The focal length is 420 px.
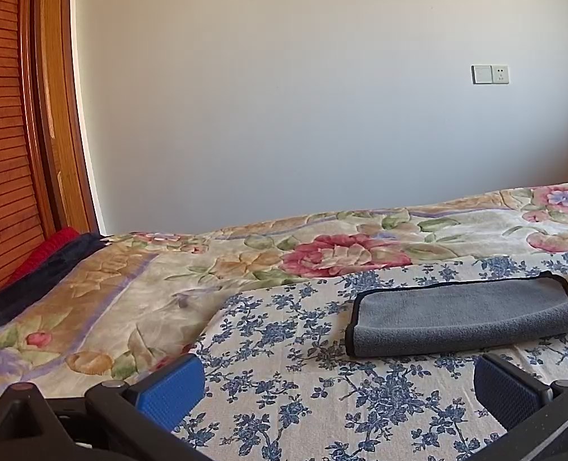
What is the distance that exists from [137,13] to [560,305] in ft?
6.476

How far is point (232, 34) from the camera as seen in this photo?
1.675 metres

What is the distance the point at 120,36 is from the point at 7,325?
5.257 feet

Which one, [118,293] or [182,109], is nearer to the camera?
[118,293]

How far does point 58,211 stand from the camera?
95.1 centimetres

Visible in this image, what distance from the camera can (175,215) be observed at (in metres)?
1.930

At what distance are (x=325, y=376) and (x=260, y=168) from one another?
148.2 centimetres

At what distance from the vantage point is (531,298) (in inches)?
18.05

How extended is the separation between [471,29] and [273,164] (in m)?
1.054

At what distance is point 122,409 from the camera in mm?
83

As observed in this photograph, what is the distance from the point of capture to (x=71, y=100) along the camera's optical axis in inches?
69.15

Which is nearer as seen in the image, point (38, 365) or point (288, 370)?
point (288, 370)

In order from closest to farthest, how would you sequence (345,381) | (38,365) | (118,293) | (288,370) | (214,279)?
(345,381) → (288,370) → (38,365) → (118,293) → (214,279)

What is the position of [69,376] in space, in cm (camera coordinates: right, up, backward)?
(-30.1, -19.1, -49.7)

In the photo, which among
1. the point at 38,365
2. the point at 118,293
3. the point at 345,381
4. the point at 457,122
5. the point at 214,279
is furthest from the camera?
the point at 457,122

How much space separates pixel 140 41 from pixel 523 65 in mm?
1712

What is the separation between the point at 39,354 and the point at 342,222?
728mm

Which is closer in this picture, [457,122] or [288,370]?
[288,370]

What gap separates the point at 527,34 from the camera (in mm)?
1488

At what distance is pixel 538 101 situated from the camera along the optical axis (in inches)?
61.23

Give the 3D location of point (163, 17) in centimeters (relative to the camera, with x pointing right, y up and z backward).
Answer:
(-57.0, 96.5, -168.2)

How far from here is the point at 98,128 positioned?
6.106 ft

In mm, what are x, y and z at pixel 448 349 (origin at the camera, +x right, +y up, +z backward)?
(169, -123, -399)
